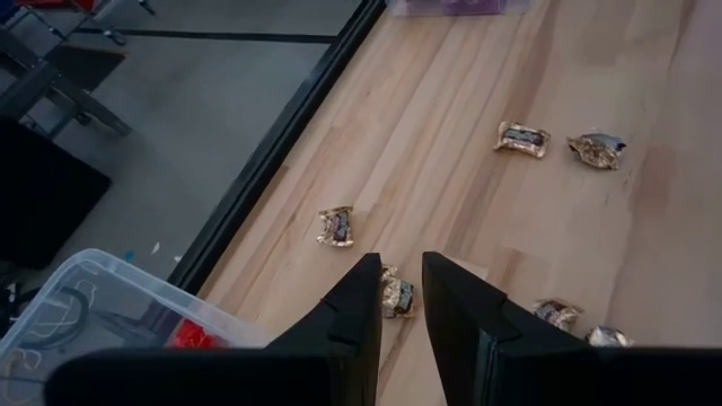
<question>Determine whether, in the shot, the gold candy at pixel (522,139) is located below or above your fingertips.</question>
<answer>The gold candy at pixel (522,139) appears above the fingertips in the shot.</answer>
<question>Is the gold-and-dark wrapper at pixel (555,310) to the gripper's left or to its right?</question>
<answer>From what I can see, right.</answer>
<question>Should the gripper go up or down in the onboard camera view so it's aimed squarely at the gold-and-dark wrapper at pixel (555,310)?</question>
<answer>Shift down.</answer>
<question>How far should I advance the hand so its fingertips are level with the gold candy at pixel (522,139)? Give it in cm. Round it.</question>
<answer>Looks like 27 centimetres.</answer>
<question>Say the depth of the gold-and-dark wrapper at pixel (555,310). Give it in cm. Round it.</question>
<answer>The gold-and-dark wrapper at pixel (555,310) sits about 28 centimetres away.</answer>
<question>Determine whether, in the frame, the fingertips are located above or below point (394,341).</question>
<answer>The fingertips appear above point (394,341) in the frame.</answer>
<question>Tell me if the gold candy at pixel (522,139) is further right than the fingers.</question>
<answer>yes</answer>
